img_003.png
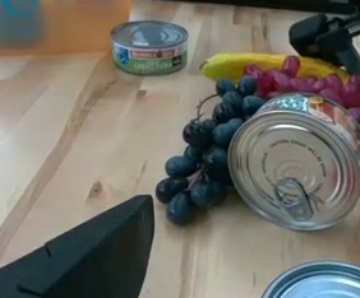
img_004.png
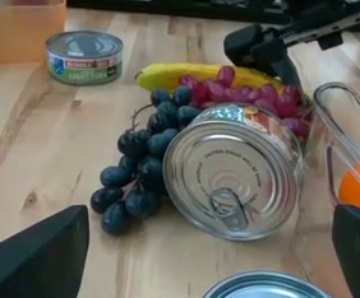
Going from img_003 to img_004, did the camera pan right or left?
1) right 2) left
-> 1
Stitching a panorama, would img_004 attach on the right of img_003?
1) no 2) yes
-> 2
